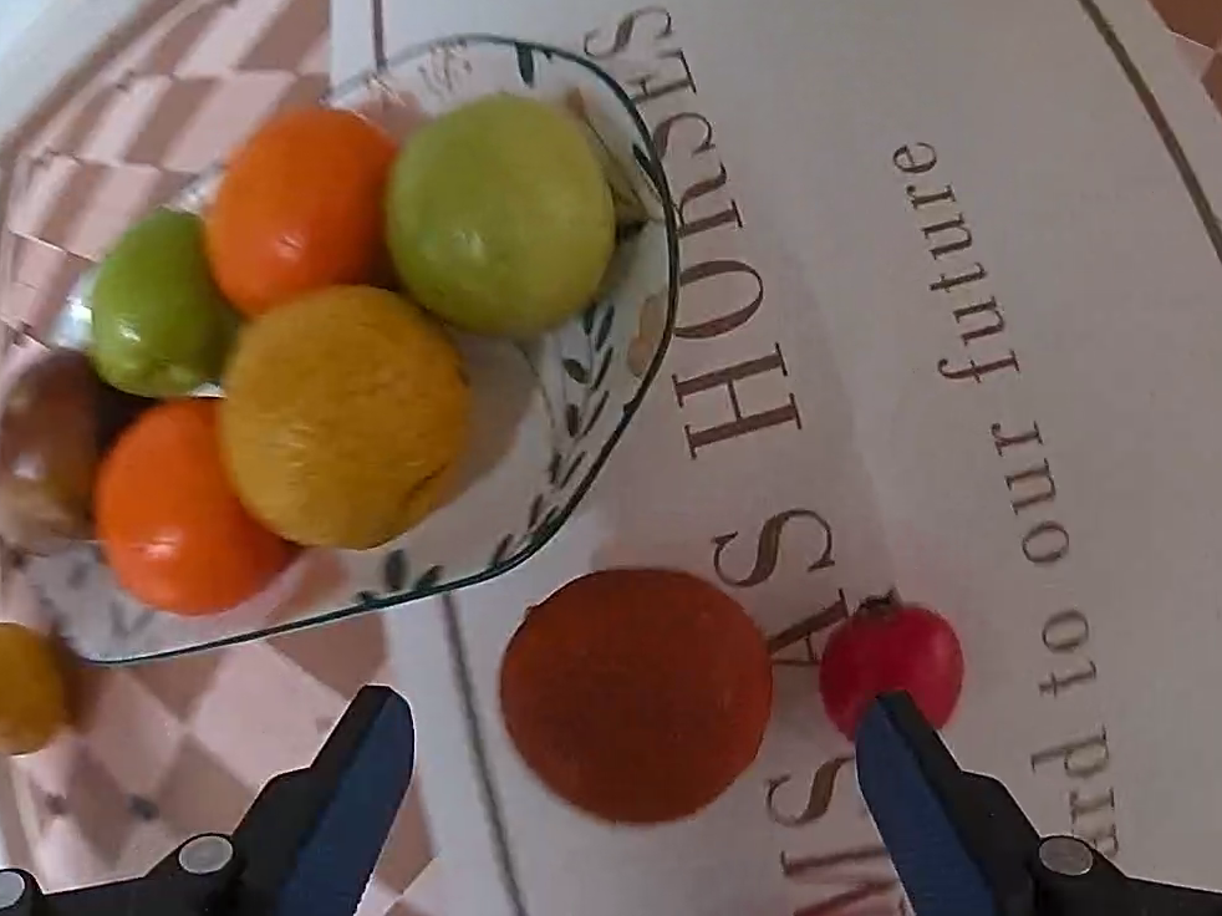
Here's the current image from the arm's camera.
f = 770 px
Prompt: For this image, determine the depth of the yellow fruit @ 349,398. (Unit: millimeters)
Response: 147 mm

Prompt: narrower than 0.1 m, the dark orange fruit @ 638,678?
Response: yes

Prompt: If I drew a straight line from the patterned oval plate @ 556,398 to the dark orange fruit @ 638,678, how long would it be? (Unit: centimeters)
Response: 7.9 cm

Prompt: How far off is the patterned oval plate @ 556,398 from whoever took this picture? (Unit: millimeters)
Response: 187 mm

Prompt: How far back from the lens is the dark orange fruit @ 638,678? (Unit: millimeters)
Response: 137 mm

